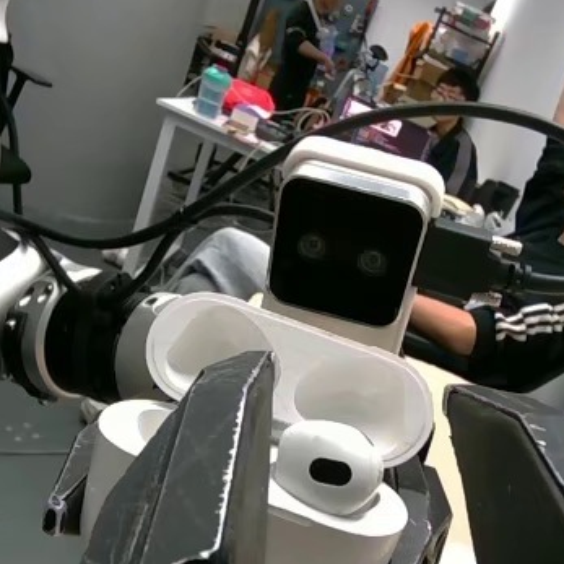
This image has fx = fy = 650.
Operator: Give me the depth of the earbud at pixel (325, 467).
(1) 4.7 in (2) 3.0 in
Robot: (1) 4.7 in
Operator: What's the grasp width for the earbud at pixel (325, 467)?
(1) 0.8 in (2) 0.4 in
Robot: (1) 0.8 in
